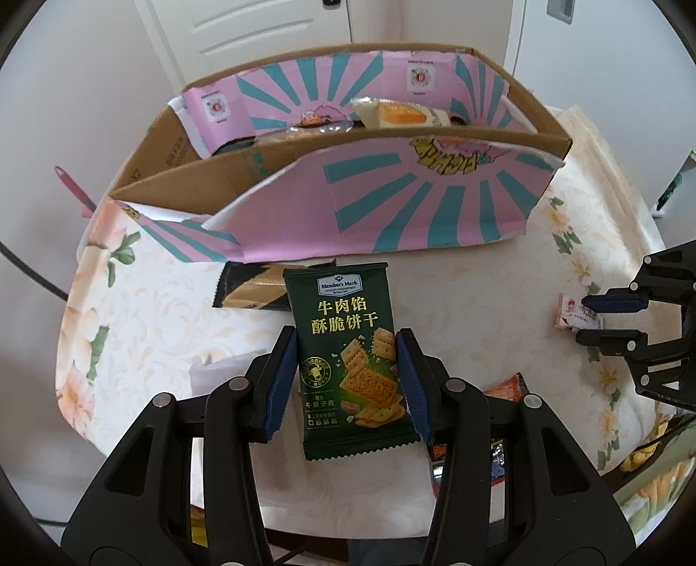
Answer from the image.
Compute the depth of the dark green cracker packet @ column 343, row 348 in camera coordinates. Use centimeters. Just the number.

11.4

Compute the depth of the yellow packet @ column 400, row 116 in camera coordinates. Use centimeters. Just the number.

18.8

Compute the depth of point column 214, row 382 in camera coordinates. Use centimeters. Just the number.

16.2

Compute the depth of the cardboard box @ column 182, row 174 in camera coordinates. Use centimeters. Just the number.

12.5

